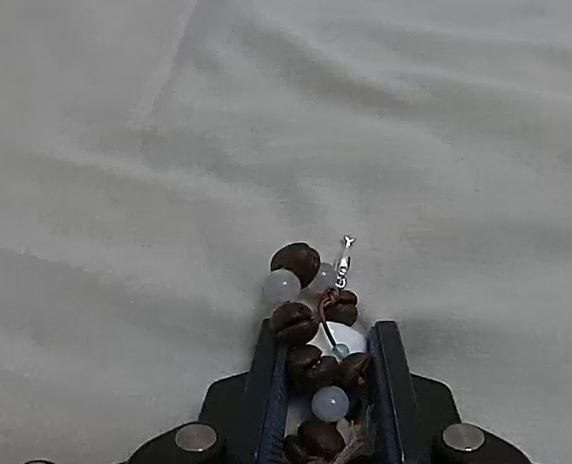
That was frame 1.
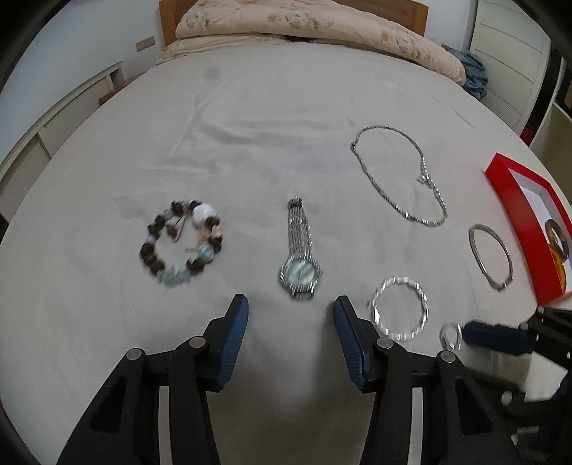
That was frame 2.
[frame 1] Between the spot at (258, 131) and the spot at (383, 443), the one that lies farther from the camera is the spot at (258, 131).
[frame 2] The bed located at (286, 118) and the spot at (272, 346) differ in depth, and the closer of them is the spot at (272, 346).
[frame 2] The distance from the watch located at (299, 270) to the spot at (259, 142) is 14 centimeters.
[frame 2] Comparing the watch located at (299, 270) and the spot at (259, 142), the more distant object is the spot at (259, 142).
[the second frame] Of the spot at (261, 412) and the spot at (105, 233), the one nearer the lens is the spot at (261, 412).
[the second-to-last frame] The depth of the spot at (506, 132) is 15 centimeters.
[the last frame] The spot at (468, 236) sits 15 centimeters from the camera.
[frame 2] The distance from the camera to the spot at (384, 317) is 12 centimeters.
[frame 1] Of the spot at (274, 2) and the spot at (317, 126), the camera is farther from the spot at (274, 2).
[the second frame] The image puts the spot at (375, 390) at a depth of 6 centimeters.
